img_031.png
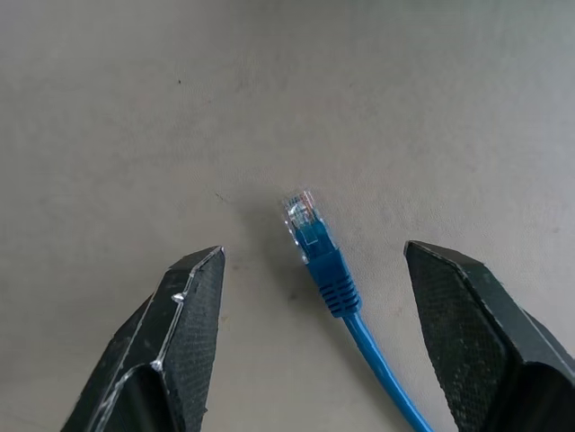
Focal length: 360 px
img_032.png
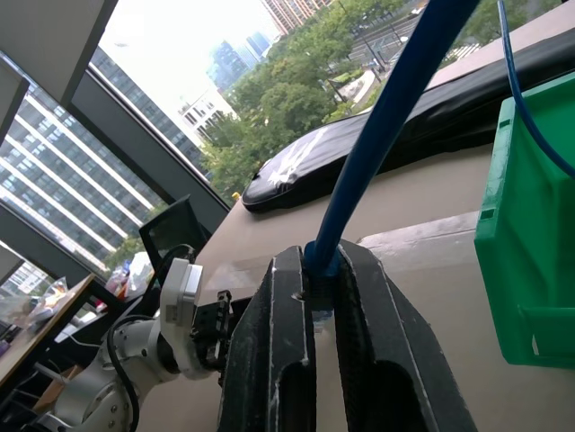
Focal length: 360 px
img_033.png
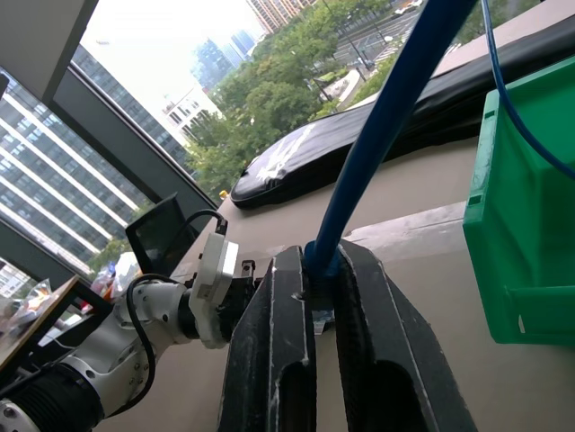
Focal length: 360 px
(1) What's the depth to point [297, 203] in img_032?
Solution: 0.597 meters
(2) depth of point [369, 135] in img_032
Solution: 0.064 meters
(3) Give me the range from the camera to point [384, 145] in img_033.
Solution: 0.064 meters
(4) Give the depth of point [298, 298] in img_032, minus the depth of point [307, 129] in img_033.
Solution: -0.648 meters
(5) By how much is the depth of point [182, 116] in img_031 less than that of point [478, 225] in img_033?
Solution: 0.044 meters
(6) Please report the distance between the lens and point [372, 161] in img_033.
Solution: 0.066 meters
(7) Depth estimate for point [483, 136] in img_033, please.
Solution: 0.229 meters
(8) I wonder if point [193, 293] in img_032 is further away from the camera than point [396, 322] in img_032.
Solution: yes
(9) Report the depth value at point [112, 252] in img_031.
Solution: 0.129 meters
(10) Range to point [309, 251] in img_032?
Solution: 0.085 meters
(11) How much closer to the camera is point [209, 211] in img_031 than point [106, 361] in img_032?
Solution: 0.191 meters
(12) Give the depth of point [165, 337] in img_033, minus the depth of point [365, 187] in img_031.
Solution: 0.199 meters
